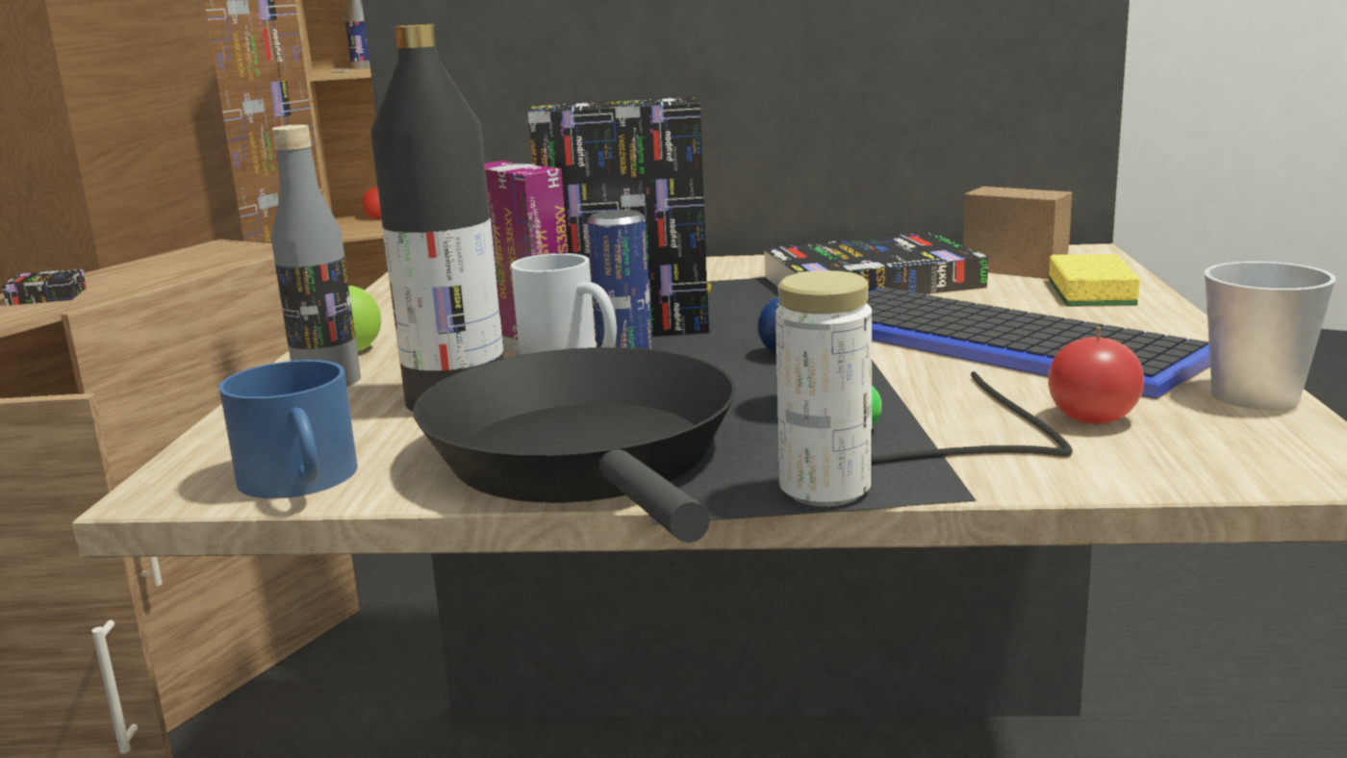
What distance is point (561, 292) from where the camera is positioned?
1023 mm

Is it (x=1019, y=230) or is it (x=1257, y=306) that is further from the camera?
(x=1019, y=230)

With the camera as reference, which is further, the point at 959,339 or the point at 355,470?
the point at 959,339

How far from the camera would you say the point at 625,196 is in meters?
1.138

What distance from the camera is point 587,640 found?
5.750ft

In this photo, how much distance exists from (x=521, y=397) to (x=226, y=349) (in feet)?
3.291

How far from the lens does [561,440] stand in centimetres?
91.6

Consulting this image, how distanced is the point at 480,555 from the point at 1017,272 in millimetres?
852

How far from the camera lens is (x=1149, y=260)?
3.626 meters

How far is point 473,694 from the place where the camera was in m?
1.796

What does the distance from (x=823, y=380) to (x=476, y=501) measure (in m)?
0.255

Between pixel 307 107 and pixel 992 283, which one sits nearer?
pixel 992 283

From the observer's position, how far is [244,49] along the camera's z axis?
136.90 inches

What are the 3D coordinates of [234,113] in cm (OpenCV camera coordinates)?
(-127.9, -77.2, 347.2)

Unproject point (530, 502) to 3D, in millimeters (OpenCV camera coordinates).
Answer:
(-98, 85, 819)

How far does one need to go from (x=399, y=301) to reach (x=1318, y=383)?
2753 mm

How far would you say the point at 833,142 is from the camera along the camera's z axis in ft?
4.916

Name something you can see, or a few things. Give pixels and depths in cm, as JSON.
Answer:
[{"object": "pan", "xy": [582, 419], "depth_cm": 95.6}, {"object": "jar", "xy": [824, 387], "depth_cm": 75.6}]
